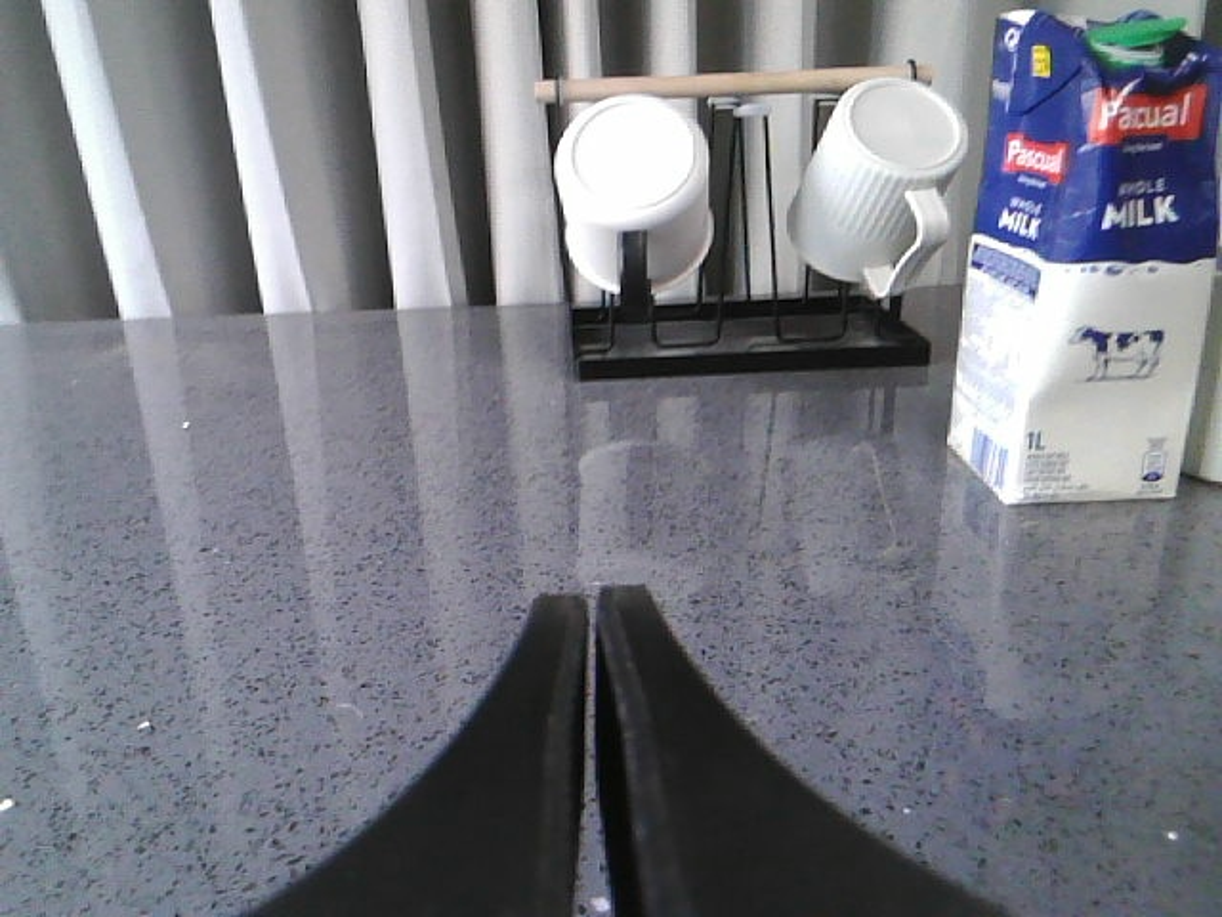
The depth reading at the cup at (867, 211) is 0.53 meters.
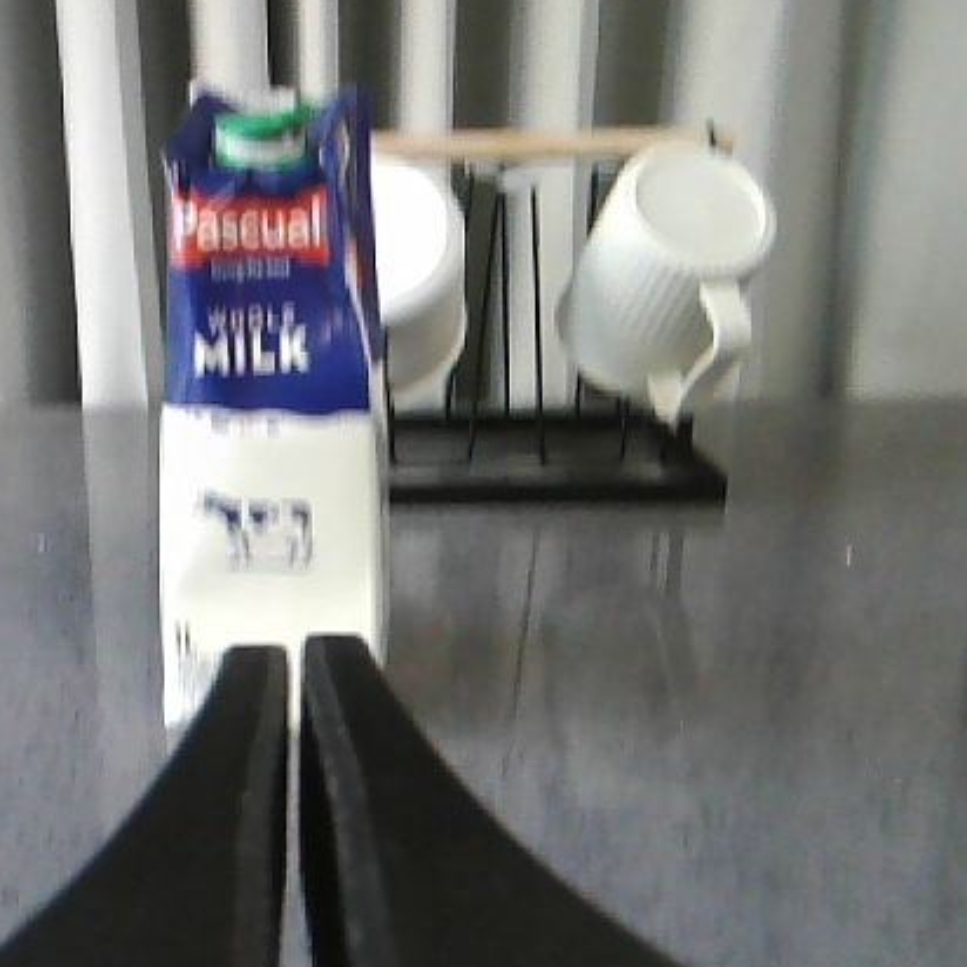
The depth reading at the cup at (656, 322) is 0.55 meters.
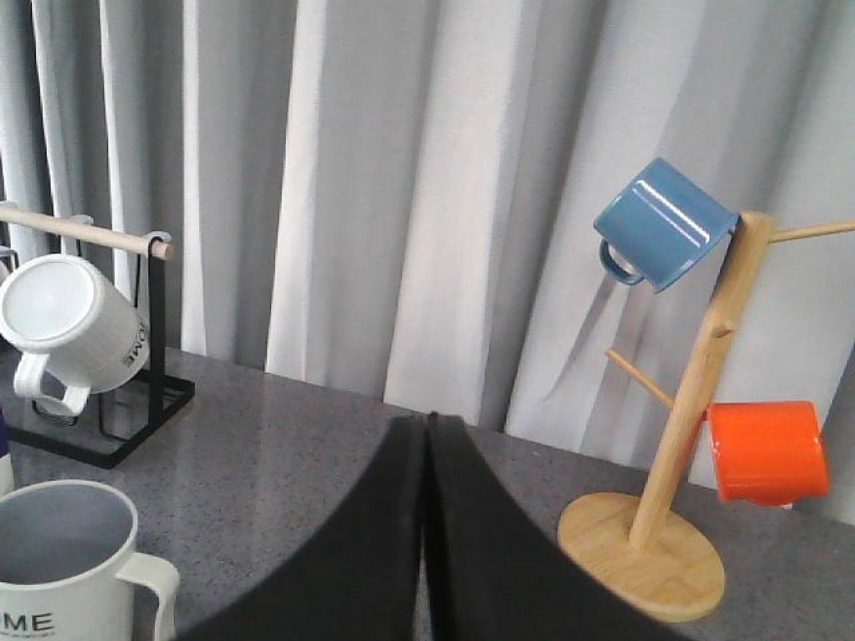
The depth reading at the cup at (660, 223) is 0.43 meters.
